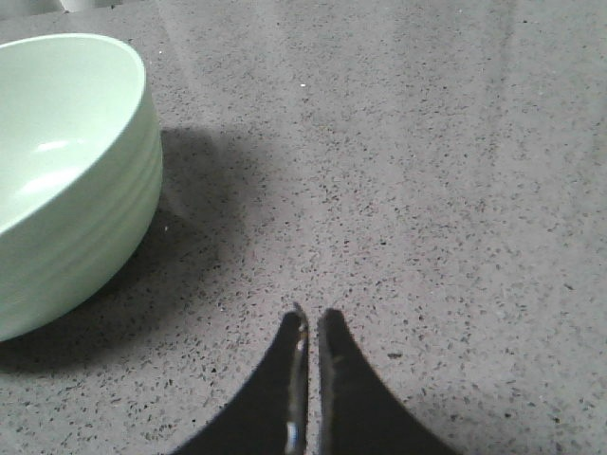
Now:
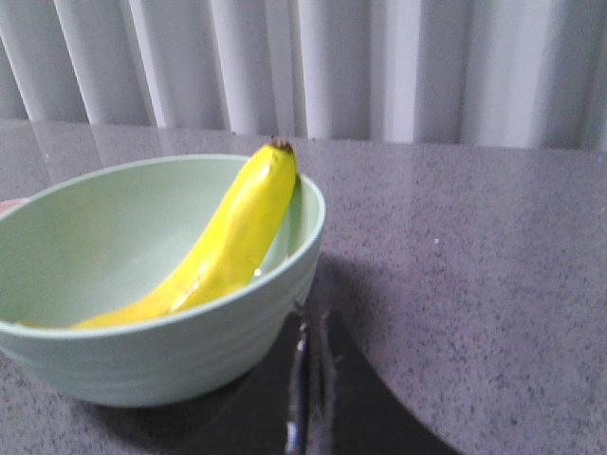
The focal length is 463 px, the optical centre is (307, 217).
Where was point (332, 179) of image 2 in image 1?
[187, 42]
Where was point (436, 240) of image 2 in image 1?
[302, 84]
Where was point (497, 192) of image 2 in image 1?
[359, 16]
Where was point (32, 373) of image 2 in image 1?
out of view
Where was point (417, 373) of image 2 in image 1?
[294, 223]
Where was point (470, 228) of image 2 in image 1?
[335, 63]
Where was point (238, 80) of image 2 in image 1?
out of view
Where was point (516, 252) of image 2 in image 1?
[380, 77]
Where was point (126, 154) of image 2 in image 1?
out of view
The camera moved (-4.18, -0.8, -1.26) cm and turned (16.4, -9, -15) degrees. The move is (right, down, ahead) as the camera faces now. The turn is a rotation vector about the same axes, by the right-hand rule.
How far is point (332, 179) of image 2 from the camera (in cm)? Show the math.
Same point in image 1: (187, 42)
Lens distortion: small
Without the rotation = (187, 42) rotated by (-16.4, 9, 15) degrees = (295, 170)
Disparity in x = 295 - 332 = -37 px
Pixels from centre = 295 - 307 = -12 px
Depth = (focal length · move right - pixels from centre · move ahead) / disparity = (463 · (-4.18) - (-12) · (-1.26)) / (-37) = (-1935.34 - 15.12) / (-37) = -1950.46 / (-37) = 52.7 cm
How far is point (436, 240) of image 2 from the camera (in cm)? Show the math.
Same point in image 1: (302, 84)
Lens distortion: small
Without the rotation = (302, 84) rotated by (-16.4, 9, 15) degrees = (391, 230)
Disparity in x = 391 - 436 = -45 px
Pixels from centre = 391 - 307 = 84 px
Depth = (focal length · move right - pixels from centre · move ahead) / disparity = (463 · (-4.18) - 84 · (-1.26)) / (-45) = (-1935.34 - (-105.84)) / (-45) = -1829.5 / (-45) = 40.7 cm
